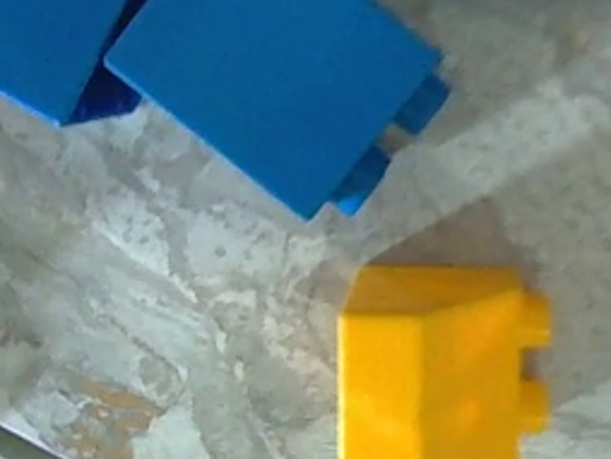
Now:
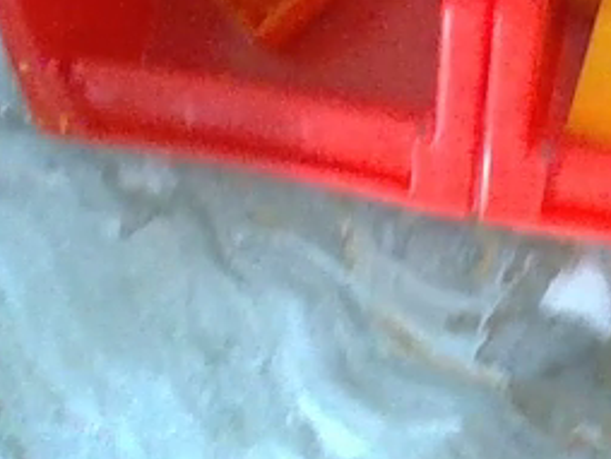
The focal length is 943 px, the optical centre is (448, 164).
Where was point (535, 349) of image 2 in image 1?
out of view
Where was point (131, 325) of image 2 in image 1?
out of view
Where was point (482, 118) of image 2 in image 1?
out of view
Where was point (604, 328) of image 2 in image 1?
out of view
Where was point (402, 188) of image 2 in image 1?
out of view
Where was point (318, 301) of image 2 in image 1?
out of view
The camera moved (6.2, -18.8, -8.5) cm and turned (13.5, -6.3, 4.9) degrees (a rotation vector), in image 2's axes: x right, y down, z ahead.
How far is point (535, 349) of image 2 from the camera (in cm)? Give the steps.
Match in image 1: out of view, so can't triangulate
Depth by eye: about 26.0 cm
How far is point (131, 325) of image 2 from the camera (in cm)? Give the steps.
Match in image 1: out of view, so can't triangulate
Depth by eye: about 27.4 cm
